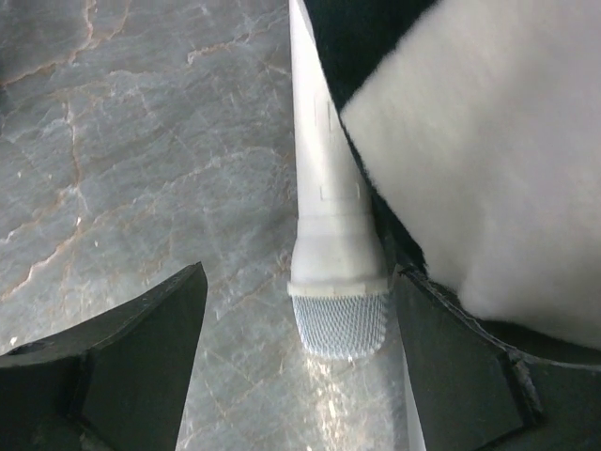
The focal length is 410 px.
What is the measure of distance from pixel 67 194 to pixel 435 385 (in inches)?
7.59

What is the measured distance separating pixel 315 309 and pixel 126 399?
0.10 metres

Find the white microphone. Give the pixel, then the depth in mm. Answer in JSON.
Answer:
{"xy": [325, 188], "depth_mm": 179}

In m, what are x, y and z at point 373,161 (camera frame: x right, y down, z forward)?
(0.021, -0.018, 0.114)

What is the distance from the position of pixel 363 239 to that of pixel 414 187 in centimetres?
7.4

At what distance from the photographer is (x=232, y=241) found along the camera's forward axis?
0.21 m

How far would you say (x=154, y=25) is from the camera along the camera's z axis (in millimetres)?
208

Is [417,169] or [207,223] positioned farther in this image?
[207,223]

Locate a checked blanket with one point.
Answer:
[546,169]

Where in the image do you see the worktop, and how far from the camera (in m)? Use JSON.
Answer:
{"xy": [49, 142], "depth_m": 0.205}

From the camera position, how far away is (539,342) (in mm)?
79

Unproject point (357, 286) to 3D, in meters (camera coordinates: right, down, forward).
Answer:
(0.024, 0.025, 0.170)

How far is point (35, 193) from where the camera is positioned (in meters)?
0.20

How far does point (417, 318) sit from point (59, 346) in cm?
9.1

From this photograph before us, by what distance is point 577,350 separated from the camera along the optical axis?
2.81 inches

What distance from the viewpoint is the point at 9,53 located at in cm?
20.3

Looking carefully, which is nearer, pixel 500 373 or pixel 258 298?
pixel 500 373

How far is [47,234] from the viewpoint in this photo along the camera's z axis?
0.674ft

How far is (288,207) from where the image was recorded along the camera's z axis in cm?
21.4

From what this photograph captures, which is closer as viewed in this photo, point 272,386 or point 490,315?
point 490,315
